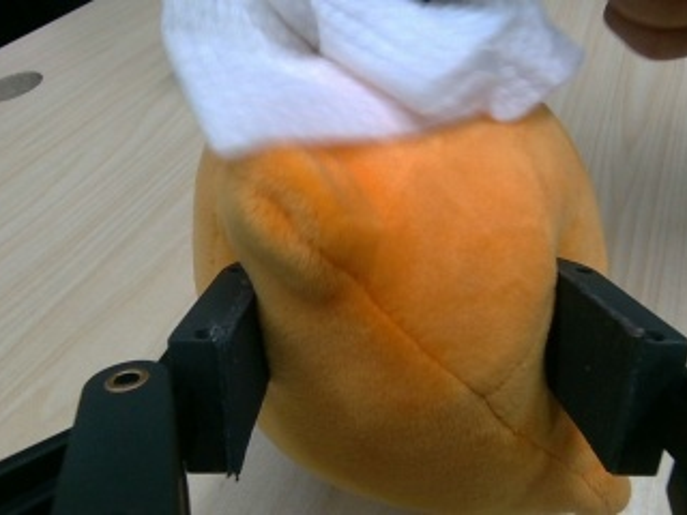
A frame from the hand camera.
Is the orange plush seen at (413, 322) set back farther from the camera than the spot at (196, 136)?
No

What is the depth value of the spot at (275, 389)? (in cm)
About 8.8 centimetres

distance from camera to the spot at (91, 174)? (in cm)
About 28.6 centimetres

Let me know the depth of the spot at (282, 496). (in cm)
About 15.1 centimetres

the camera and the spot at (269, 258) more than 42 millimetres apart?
Yes

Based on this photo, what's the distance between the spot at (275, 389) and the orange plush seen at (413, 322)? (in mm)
About 31 millimetres

